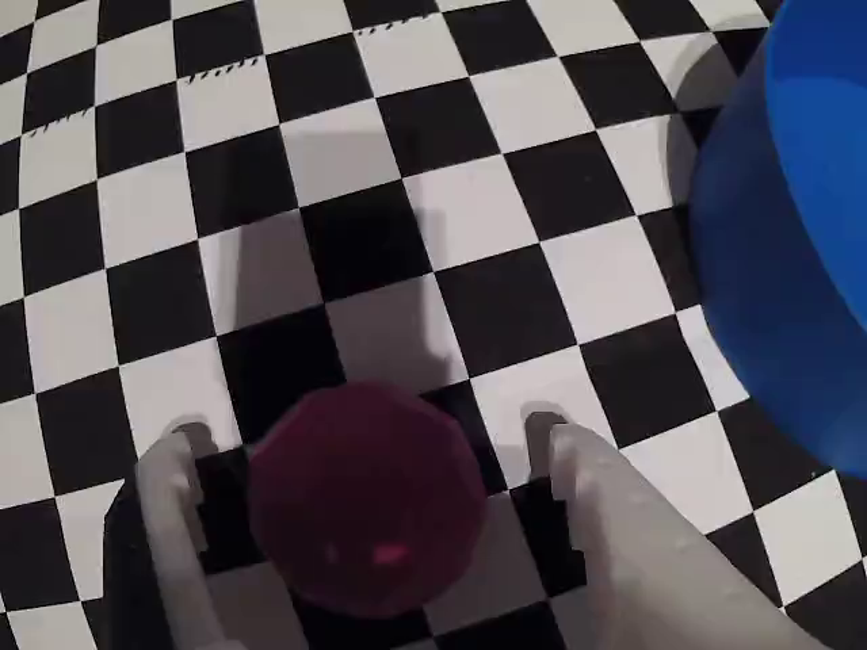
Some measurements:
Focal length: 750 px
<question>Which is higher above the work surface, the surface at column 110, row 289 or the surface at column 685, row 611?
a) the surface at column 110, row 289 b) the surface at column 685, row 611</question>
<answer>b) the surface at column 685, row 611</answer>
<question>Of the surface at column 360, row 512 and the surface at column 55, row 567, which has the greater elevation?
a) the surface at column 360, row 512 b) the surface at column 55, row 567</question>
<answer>a) the surface at column 360, row 512</answer>
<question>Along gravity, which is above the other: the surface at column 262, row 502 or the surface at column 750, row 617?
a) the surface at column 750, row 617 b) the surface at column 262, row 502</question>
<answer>a) the surface at column 750, row 617</answer>
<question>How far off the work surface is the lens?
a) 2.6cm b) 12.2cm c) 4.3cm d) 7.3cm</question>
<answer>b) 12.2cm</answer>
